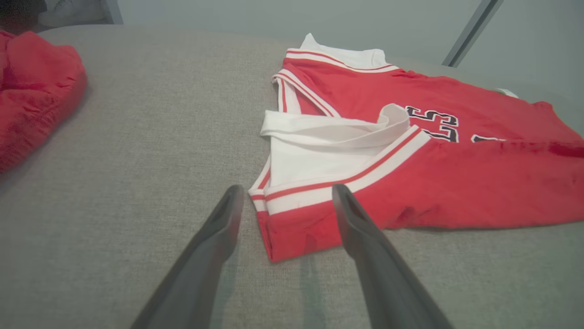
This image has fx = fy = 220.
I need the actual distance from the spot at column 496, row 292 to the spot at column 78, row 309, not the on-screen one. ~10.3 in.
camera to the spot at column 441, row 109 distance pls ~10.5 in.
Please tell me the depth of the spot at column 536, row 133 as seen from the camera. ~10.9 in.
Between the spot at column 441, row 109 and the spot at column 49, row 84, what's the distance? ~15.1 in.
